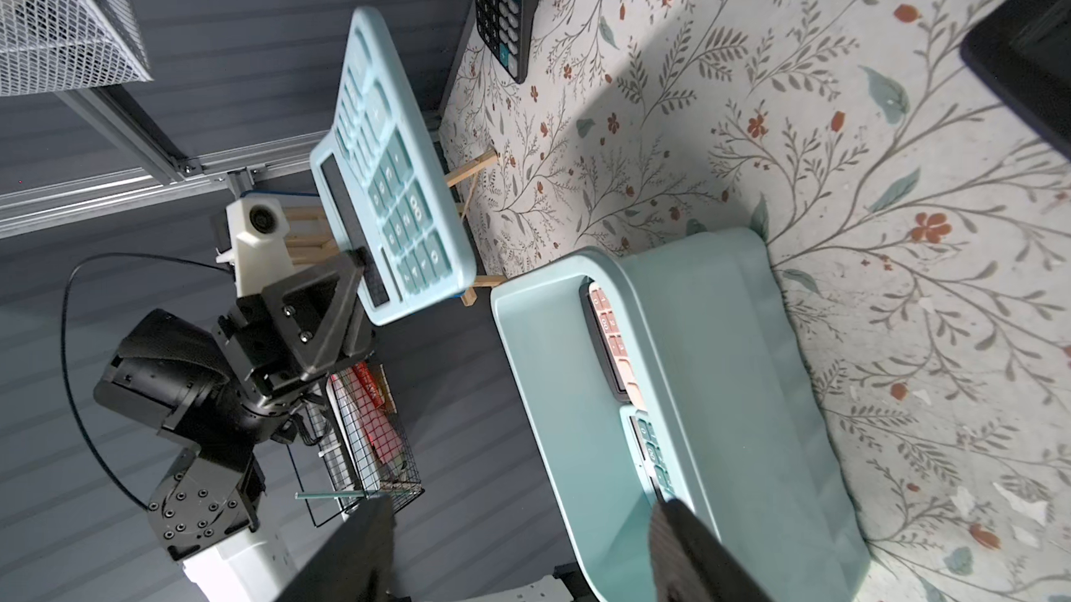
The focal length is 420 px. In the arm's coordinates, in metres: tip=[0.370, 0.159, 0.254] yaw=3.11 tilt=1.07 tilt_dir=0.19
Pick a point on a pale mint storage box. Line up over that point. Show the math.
Pale mint storage box: pixel (720, 401)
Where the gripper would land: (1002, 234)
Offset right in the image ≈ -0.041 m
Offset up in the image ≈ -0.100 m
Image right, in the arm's axes = (cos(yaw), sin(yaw)) = (cos(3.11), sin(3.11)) = (-1.000, 0.032)
Image up, in the arm's axes = (-sin(yaw), cos(yaw)) = (-0.032, -1.000)
Move = offset right * image right + offset up * image up = -0.041 * (-1.000, 0.032) + (-0.100) * (-0.032, -1.000) = (0.044, 0.099) m
Goal = tip + move = (0.370, 0.159) + (0.044, 0.099) = (0.414, 0.258) m
Length of the move = sqrt(0.044^2 + 0.099^2) = 0.108 m
Lined up already (within 0.02 m)? 0.108 >= 0.02, so no
